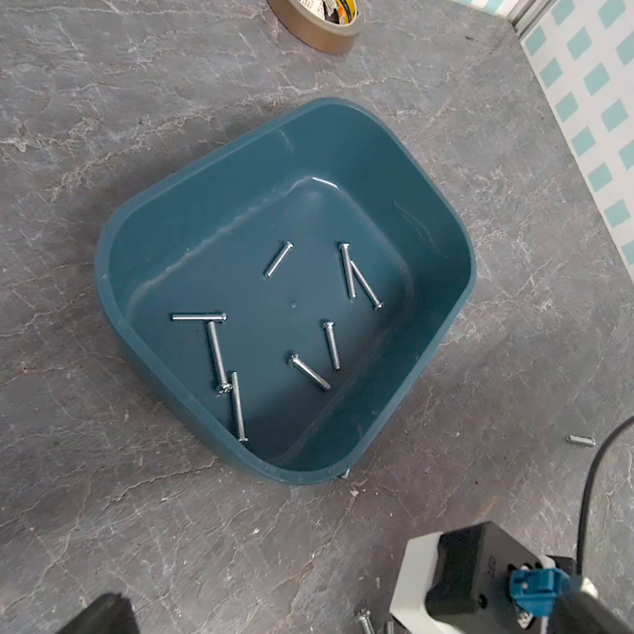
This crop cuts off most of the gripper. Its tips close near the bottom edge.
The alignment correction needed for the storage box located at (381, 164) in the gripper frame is 3.6 centimeters to the right and 7.1 centimeters up.
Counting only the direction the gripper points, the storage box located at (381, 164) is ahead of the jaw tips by 30.6 centimeters.
